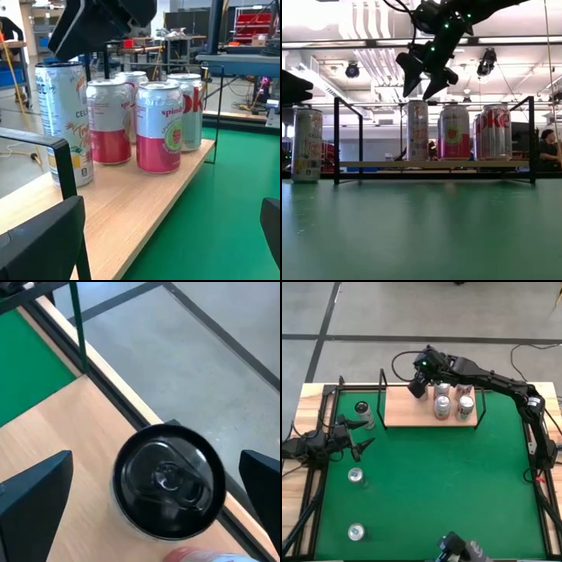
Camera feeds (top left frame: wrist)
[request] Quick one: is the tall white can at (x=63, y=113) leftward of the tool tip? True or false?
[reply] True
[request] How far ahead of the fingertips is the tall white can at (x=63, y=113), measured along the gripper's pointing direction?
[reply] 0.225 m
